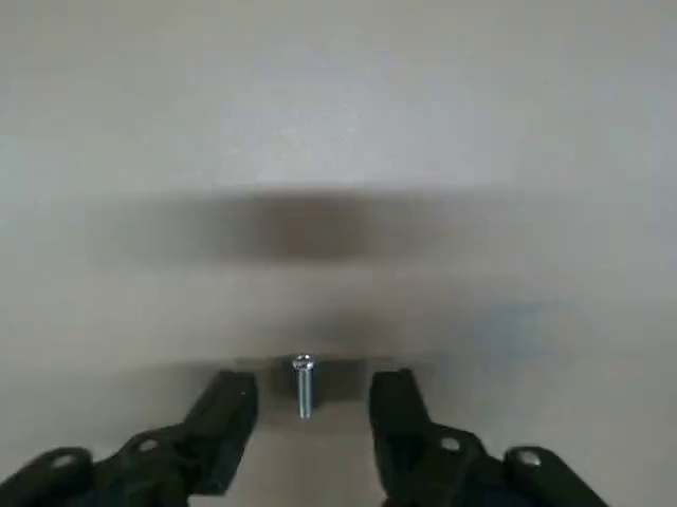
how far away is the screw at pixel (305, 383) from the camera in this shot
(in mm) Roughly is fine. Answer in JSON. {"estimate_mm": 169}
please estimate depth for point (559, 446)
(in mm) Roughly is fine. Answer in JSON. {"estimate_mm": 181}
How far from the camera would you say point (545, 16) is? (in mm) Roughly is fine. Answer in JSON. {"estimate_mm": 153}
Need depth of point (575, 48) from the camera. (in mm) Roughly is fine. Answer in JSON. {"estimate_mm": 155}
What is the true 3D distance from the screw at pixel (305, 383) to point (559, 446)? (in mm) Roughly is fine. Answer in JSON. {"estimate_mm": 117}
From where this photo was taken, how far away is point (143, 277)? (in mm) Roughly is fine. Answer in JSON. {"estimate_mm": 164}
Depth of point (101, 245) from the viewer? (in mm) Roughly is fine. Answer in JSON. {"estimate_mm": 162}
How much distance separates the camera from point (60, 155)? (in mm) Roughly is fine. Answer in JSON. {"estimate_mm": 156}
